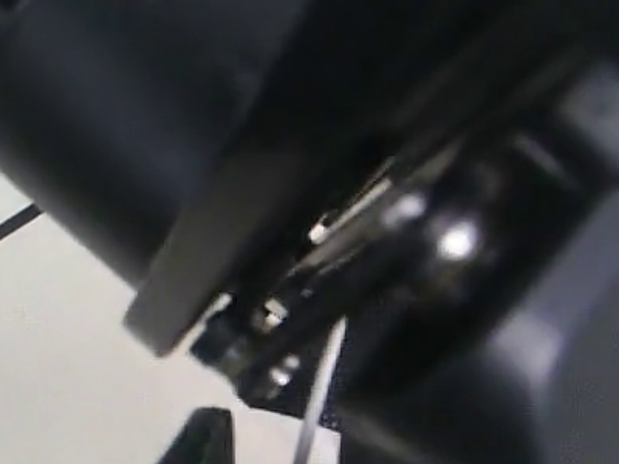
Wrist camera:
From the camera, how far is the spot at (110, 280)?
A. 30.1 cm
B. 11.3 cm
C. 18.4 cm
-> A
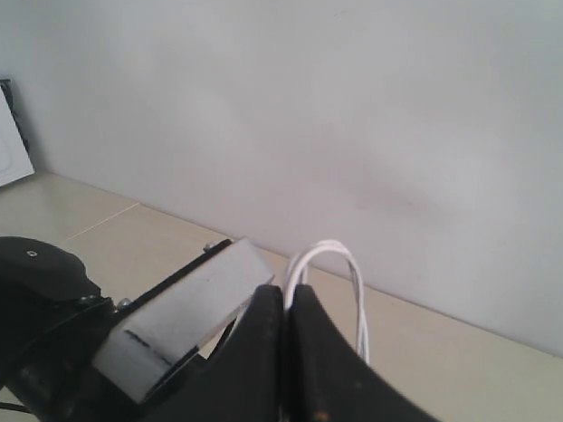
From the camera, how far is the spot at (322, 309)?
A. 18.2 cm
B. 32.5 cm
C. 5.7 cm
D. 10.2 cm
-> D
